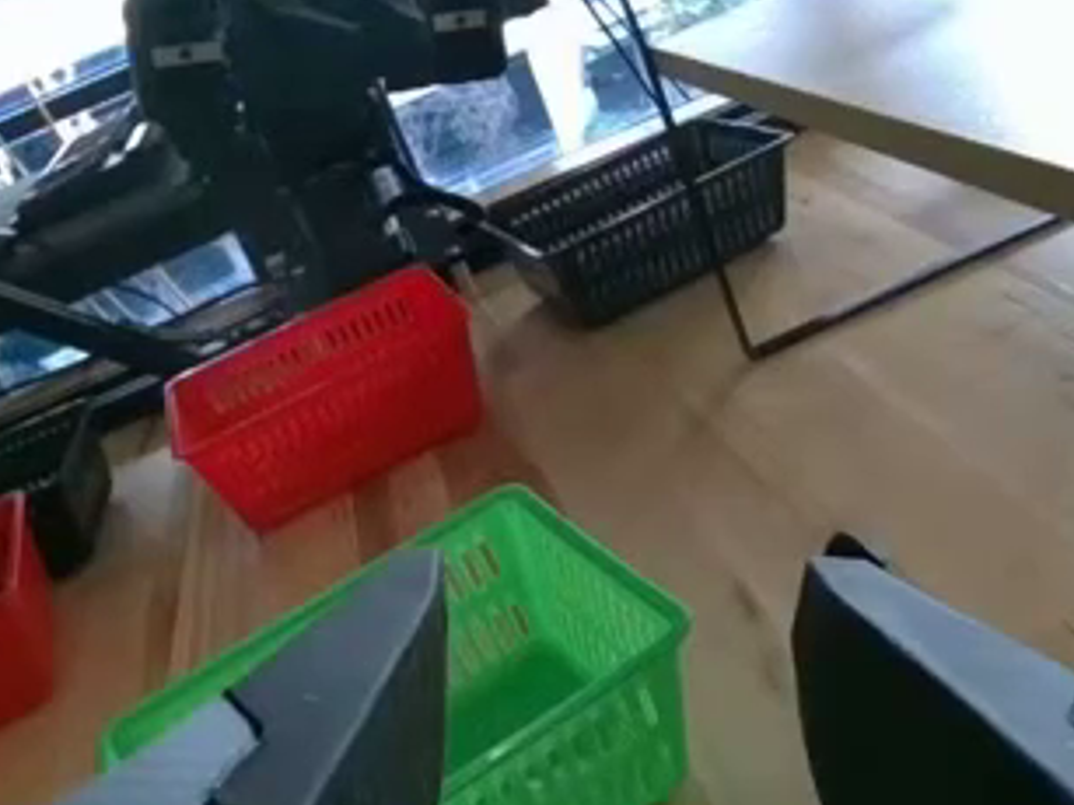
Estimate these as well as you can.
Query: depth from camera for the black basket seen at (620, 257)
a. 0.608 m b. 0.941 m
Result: a
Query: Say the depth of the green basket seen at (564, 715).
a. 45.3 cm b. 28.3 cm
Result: b
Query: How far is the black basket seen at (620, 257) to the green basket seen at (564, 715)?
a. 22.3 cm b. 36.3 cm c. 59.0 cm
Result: b
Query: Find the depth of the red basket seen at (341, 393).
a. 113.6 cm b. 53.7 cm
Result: b
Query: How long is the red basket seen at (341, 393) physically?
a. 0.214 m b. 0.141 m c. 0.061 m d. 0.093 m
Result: b
